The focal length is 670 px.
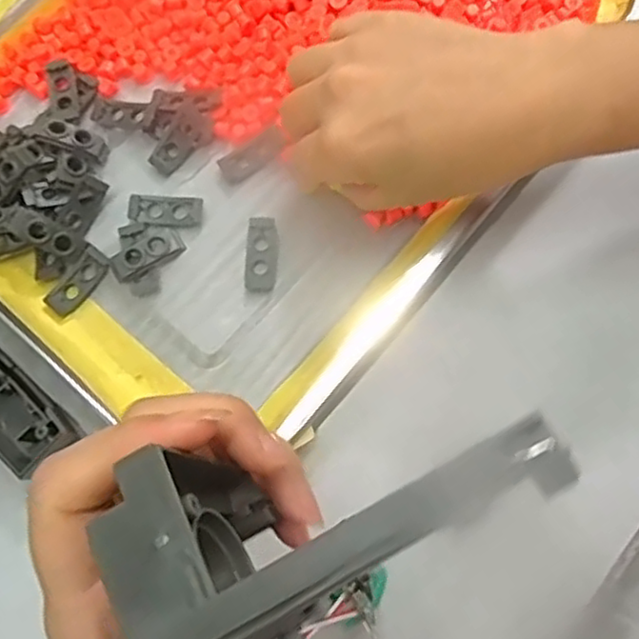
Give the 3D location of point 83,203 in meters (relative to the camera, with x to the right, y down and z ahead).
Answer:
(-0.113, -0.056, 0.325)

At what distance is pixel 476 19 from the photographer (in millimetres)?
326

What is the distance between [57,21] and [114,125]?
0.223ft

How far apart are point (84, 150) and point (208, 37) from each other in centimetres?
8.4

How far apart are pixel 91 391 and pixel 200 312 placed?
58 mm

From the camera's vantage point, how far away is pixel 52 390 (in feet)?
0.977

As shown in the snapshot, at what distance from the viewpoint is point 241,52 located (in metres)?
0.332

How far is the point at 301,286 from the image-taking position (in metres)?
0.320

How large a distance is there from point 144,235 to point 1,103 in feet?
0.357

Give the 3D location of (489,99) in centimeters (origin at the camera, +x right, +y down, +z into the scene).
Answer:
(6.3, -8.1, 23.9)

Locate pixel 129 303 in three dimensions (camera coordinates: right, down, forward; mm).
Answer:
(-89, -8, 321)

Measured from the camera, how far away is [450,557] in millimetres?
297

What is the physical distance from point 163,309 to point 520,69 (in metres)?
0.187

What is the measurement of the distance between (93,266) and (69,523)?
18.9cm

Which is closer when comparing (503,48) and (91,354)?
(503,48)

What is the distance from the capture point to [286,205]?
32.1cm

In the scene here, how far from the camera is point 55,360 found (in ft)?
1.004

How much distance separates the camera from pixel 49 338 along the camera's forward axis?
31.4cm

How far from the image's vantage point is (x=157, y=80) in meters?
0.345
